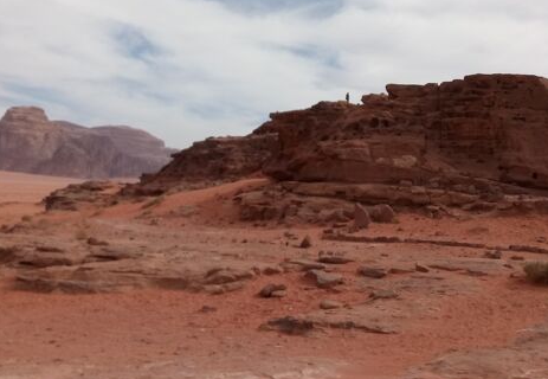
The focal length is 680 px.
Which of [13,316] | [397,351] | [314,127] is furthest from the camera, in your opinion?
[314,127]

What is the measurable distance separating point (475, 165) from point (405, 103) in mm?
3527

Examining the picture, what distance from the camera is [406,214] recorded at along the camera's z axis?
68.3 feet

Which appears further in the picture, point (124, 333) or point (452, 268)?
point (452, 268)

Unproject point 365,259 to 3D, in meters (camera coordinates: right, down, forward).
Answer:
(1.87, 1.45, 14.23)

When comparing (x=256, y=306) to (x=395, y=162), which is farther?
(x=395, y=162)

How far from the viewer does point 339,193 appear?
73.7 feet

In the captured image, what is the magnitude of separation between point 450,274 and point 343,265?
2057 millimetres

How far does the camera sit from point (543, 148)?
2283cm

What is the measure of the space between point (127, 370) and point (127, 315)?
325cm

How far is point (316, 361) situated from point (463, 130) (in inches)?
639

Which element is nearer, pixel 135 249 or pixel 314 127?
pixel 135 249

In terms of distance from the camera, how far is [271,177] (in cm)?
2737

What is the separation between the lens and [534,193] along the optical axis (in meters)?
21.9

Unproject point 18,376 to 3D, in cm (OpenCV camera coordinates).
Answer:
(-291, 212, 776)

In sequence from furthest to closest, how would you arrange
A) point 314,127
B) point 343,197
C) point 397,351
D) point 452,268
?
point 314,127 > point 343,197 > point 452,268 > point 397,351

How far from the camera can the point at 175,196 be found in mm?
29940

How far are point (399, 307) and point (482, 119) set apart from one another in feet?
44.5

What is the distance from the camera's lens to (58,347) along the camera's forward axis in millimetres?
9386

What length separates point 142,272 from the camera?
13.1 metres

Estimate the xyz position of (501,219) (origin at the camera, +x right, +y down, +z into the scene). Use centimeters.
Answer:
(633, 84, 1939)

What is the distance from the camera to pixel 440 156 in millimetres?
23008

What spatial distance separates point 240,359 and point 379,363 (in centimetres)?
175
